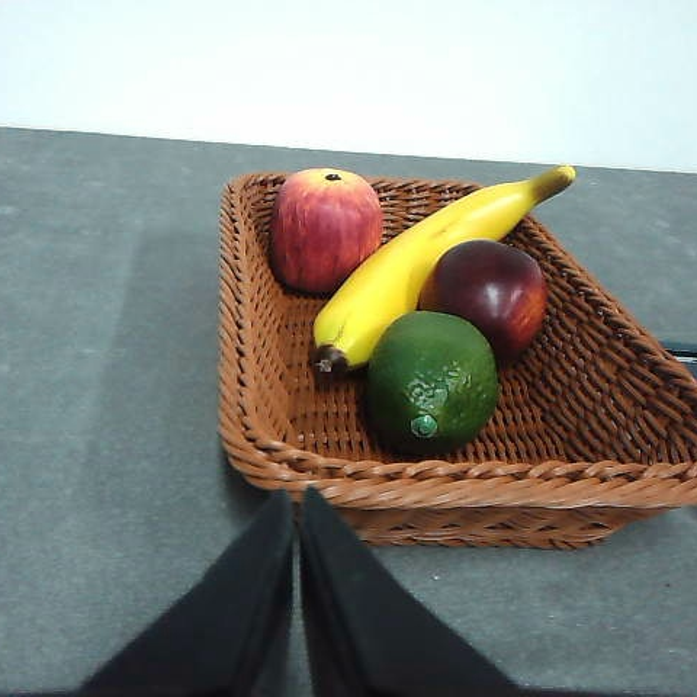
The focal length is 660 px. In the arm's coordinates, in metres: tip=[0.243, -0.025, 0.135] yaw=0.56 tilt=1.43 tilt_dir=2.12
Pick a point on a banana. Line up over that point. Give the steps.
Banana: at (431, 256)
Spot straight below the gripper: below the picture
Gap right in the picture ≈ 0.079 m
Gap up in the picture ≈ 0.258 m
Picture right, in the arm's axes = (cos(yaw), sin(yaw)) = (cos(0.56), sin(0.56)) = (0.847, 0.531)
Picture up, in the arm's axes = (-sin(yaw), cos(yaw)) = (-0.531, 0.847)
Move = gap right · picture right + gap up · picture up = 0.079 · (0.847, 0.531) + 0.258 · (-0.531, 0.847) = (-0.070, 0.260) m
New position = tip + move = (0.243, -0.025) + (-0.070, 0.260) = (0.173, 0.235) m
Distance to move = √((-0.070)² + 0.260²) = 0.269 m
Already lined up (within 0.02 m)? 0.269 ≥ 0.02, so no
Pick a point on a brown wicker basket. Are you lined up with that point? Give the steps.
Brown wicker basket: at (256, 434)
Spot straight below the gripper: below the picture
Gap right in the picture ≈ -0.011 m
Gap up in the picture ≈ 0.084 m
Picture right, in the arm's axes = (cos(yaw), sin(yaw)) = (cos(0.56), sin(0.56)) = (0.847, 0.531)
Picture up, in the arm's axes = (-sin(yaw), cos(yaw)) = (-0.531, 0.847)
Move = gap right · picture right + gap up · picture up = -0.011 · (0.847, 0.531) + 0.084 · (-0.531, 0.847) = (-0.054, 0.065) m
New position = tip + move = (0.243, -0.025) + (-0.054, 0.065) = (0.189, 0.040) m
Distance to move = √((-0.054)² + 0.065²) = 0.085 m
Lined up (within 0.02 m)? 0.085 ≥ 0.02, so no
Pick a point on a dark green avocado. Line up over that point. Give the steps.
Dark green avocado: at (431, 382)
Spot straight below the gripper: below the picture
Gap right in the picture ≈ 0.058 m
Gap up in the picture ≈ 0.135 m
Picture right, in the arm's axes = (cos(yaw), sin(yaw)) = (cos(0.56), sin(0.56)) = (0.847, 0.531)
Picture up, in the arm's axes = (-sin(yaw), cos(yaw)) = (-0.531, 0.847)
Move = gap right · picture right + gap up · picture up = 0.058 · (0.847, 0.531) + 0.135 · (-0.531, 0.847) = (-0.023, 0.145) m
New position = tip + move = (0.243, -0.025) + (-0.023, 0.145) = (0.220, 0.120) m
Distance to move = √((-0.023)² + 0.145²) = 0.147 m
Already lined up (within 0.02 m)? 0.147 ≥ 0.02, so no
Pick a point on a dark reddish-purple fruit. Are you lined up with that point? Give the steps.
Dark reddish-purple fruit: at (494, 291)
Spot straight below the gripper: below the picture
Gap right in the picture ≈ 0.101 m
Gap up in the picture ≈ 0.206 m
Picture right, in the arm's axes = (cos(yaw), sin(yaw)) = (cos(0.56), sin(0.56)) = (0.847, 0.531)
Picture up, in the arm's axes = (-sin(yaw), cos(yaw)) = (-0.531, 0.847)
Move = gap right · picture right + gap up · picture up = 0.101 · (0.847, 0.531) + 0.206 · (-0.531, 0.847) = (-0.024, 0.228) m
New position = tip + move = (0.243, -0.025) + (-0.024, 0.228) = (0.219, 0.203) m
Distance to move = √((-0.024)² + 0.228²) = 0.229 m
Lined up (within 0.02 m)? 0.229 ≥ 0.02, so no
